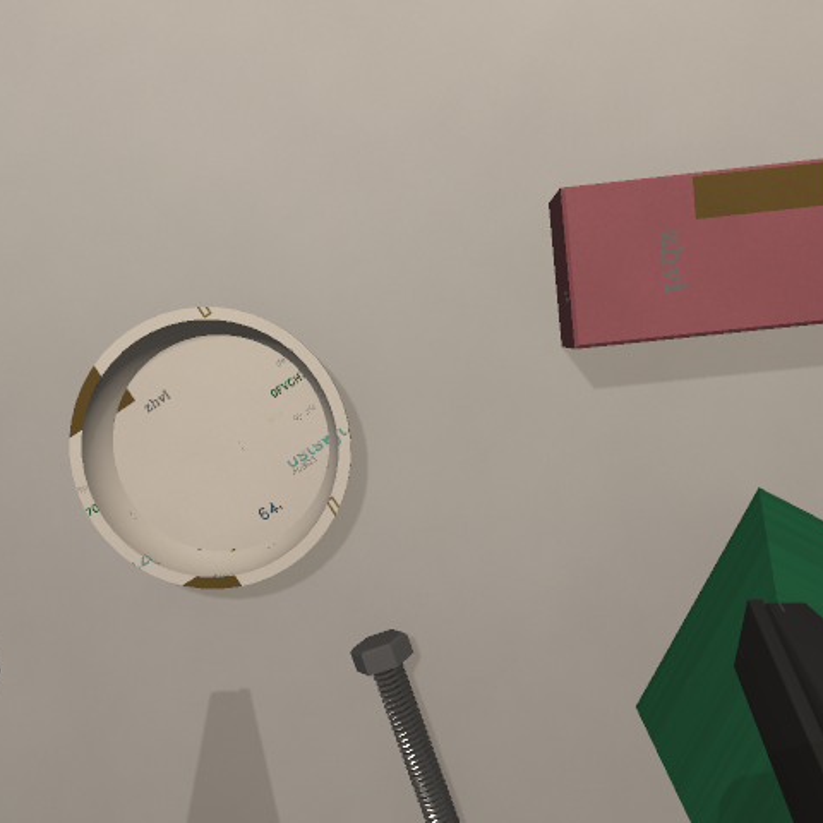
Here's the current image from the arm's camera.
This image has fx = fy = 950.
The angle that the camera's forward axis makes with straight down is 6°.
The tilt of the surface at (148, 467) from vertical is 90°.
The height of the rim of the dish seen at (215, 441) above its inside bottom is 0.4 inches.
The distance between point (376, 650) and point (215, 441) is 2.5 inches.
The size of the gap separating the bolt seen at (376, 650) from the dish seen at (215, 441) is 1.0 inches.
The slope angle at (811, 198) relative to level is 0°.
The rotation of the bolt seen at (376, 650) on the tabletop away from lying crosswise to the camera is 71°.
